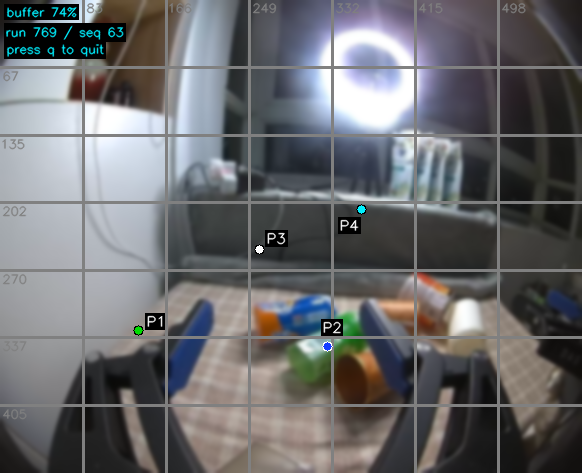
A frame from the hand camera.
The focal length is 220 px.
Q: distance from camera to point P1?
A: The depth is 0.306 m.
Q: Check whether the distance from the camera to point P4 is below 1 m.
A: yes
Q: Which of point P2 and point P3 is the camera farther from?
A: The farther one is point P3.
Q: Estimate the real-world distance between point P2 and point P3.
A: Roughly 0.310 m.
